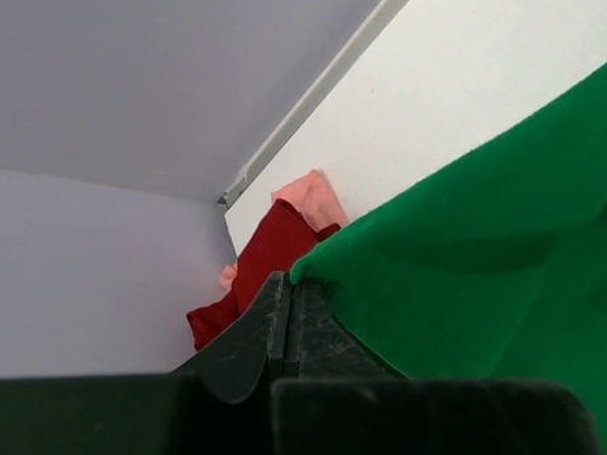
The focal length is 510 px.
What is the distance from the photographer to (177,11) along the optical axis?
1.698ft

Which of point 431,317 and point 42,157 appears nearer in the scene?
point 431,317

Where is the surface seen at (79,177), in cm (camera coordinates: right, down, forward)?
(-28.9, -6.5, 66.5)

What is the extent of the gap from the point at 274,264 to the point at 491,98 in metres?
0.27

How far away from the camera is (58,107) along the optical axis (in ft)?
1.87

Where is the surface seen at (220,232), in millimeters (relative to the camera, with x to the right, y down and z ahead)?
(-125, 7, 776)

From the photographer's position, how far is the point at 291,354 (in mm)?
85

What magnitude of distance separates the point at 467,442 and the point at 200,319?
60.3 centimetres

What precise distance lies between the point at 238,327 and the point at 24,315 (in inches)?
20.38

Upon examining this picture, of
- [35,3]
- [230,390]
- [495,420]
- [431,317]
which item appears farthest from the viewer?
[35,3]

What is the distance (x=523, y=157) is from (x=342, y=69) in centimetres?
47.8

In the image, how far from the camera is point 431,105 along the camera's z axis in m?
0.51

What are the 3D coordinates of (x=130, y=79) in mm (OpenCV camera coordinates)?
(-191, -164, 567)

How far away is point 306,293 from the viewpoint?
4.65 inches

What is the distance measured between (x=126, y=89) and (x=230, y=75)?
12.0 cm

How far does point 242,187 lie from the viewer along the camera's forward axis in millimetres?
753

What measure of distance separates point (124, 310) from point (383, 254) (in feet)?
1.70

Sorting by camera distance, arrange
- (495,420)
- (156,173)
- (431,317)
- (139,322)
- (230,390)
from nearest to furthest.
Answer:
(495,420), (230,390), (431,317), (139,322), (156,173)

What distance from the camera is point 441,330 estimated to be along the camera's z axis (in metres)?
0.17

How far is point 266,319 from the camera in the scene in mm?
101

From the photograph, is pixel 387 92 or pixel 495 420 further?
pixel 387 92

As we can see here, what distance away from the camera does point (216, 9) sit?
530 millimetres

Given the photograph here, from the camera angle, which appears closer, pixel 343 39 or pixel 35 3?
pixel 35 3
